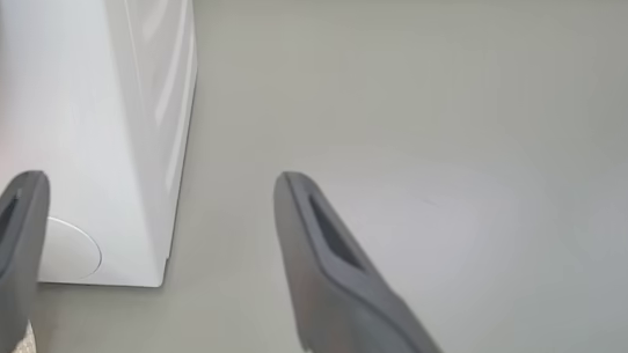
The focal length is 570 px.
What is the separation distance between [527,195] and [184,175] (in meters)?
0.427

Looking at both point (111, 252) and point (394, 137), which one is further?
point (394, 137)

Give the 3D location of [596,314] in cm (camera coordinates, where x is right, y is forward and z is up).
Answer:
(27.2, 67.1, -13.7)

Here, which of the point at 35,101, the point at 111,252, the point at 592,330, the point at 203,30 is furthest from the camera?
the point at 203,30

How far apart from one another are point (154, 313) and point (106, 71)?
31.2 centimetres

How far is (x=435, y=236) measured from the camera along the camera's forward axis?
0.732 metres

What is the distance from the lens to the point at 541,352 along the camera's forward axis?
0.632m

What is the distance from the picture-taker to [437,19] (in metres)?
1.120

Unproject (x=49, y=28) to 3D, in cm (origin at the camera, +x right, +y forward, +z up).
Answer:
(-19.1, 37.9, 11.0)

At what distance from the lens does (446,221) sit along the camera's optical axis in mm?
750

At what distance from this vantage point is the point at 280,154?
82.5 cm

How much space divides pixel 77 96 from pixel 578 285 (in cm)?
55.9

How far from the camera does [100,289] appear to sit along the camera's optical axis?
0.622 meters

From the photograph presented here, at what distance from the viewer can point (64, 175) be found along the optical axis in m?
0.477

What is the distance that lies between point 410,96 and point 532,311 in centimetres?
38.2

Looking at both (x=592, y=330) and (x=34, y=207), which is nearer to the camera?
(x=34, y=207)

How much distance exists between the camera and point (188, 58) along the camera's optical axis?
84.0 cm

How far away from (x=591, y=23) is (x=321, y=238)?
1142 mm

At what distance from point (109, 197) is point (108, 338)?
178 millimetres

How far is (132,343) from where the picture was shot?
58.3cm

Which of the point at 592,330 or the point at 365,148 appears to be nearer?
the point at 592,330

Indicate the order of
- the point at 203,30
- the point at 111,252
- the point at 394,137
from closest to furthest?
the point at 111,252, the point at 394,137, the point at 203,30

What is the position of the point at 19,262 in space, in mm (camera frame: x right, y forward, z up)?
(-45, 80, -14)
